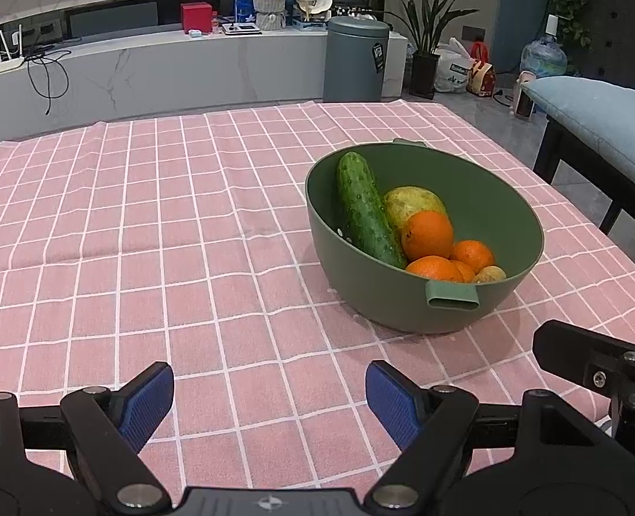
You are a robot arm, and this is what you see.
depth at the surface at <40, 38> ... 144.6 centimetres
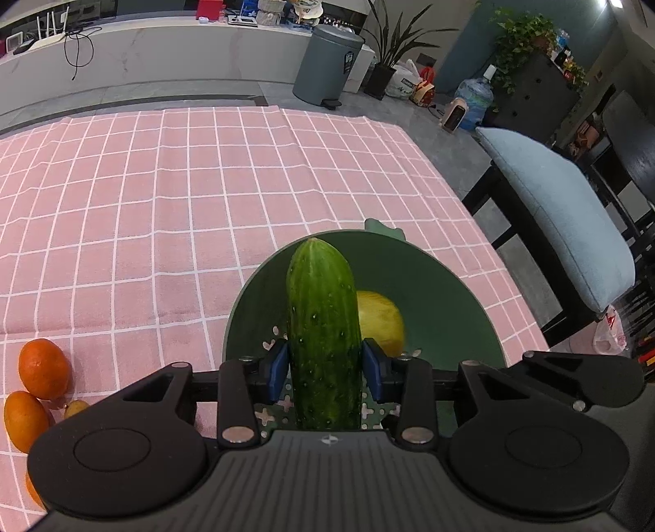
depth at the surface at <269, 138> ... 37.8 centimetres
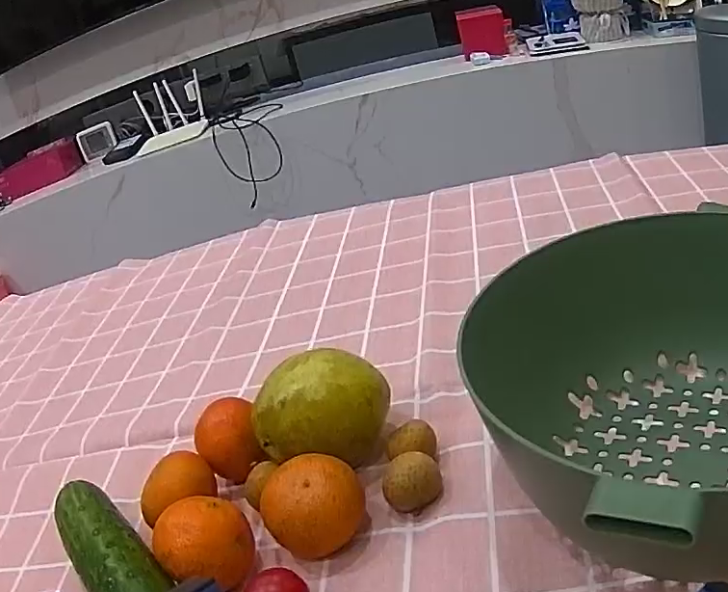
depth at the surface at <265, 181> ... 187.8 centimetres
